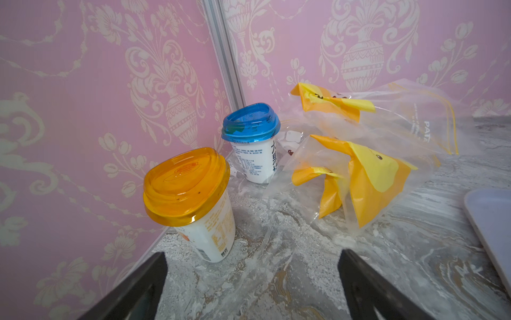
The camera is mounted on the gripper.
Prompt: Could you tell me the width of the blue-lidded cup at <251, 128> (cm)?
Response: 8.1 centimetres.

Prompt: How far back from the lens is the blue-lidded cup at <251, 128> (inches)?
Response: 10.3 inches.

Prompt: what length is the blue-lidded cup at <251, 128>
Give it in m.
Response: 0.114 metres.

